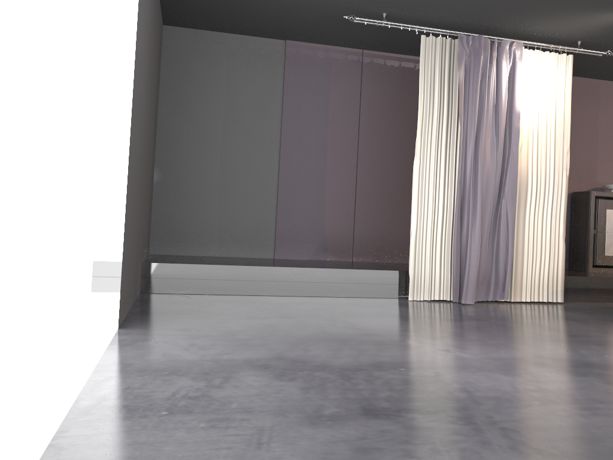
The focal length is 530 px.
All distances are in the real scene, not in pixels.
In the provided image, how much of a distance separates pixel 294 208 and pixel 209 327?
2934mm

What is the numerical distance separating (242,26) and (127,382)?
468 cm

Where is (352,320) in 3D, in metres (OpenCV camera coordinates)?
(0.38, 0.95, 4.34)

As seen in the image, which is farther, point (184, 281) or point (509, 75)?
point (509, 75)

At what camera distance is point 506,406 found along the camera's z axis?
242 centimetres

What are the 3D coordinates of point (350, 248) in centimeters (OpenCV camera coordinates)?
(55, 56, 668)

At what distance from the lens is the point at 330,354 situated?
3.19m

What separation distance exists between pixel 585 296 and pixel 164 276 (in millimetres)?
4813

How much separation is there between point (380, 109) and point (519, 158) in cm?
183

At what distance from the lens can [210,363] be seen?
2.86m

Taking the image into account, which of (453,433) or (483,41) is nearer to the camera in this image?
(453,433)

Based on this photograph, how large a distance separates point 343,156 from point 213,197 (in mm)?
1705

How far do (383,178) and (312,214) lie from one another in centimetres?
105

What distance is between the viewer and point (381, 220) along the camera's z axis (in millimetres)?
6781

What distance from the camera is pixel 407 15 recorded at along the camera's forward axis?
5.59 metres

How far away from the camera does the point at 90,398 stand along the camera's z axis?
7.37 feet

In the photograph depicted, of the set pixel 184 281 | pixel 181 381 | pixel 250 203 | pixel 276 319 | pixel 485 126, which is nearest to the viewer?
pixel 181 381

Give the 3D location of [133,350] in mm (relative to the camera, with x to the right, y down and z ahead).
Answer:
(-990, 842, 3039)

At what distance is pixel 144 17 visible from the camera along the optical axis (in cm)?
410

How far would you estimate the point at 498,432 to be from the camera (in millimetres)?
2099

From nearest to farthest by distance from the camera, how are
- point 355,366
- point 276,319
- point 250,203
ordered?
point 355,366 → point 276,319 → point 250,203

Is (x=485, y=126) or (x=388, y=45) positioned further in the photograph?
(x=388, y=45)

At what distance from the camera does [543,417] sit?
230 centimetres
